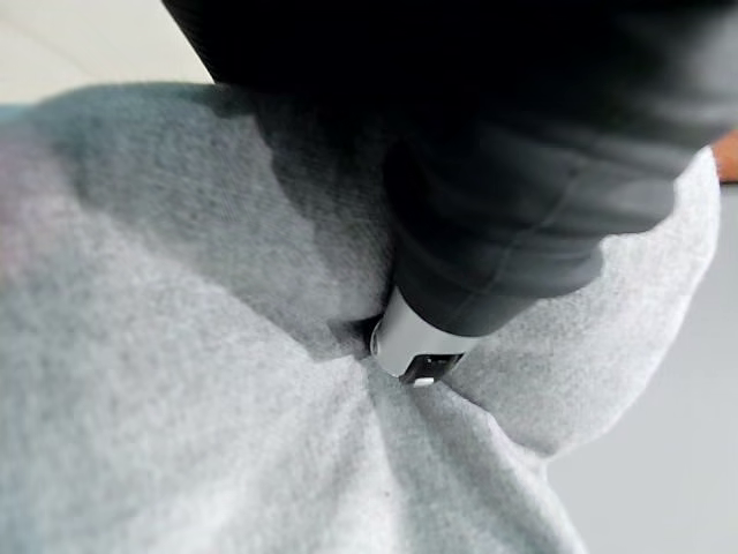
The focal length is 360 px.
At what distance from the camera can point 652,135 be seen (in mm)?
47

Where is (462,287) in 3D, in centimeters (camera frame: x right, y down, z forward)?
(1.7, -0.2, 7.0)

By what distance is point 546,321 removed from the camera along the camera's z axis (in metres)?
0.089

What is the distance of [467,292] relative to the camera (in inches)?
2.80

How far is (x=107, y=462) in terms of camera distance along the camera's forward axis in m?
0.069

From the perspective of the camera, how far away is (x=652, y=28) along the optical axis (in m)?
0.039

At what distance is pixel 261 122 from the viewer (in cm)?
7.2

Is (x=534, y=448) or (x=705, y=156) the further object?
(x=534, y=448)

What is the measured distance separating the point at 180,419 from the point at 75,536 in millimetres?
26

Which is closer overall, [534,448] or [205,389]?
[205,389]

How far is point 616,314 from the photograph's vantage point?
89 mm

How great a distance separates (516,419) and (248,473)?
78 millimetres

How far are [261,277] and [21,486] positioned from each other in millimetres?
56

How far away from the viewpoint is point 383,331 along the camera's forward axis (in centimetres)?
8.9

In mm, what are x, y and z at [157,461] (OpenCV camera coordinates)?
(-45, 34, 74)

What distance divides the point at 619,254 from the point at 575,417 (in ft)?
0.170

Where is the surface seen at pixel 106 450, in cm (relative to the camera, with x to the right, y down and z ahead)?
(-5.2, 2.9, 6.9)

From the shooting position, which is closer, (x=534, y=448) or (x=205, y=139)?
(x=205, y=139)

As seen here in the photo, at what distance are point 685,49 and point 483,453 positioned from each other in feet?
0.324

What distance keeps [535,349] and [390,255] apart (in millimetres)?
49

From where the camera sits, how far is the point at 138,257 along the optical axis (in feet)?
0.236
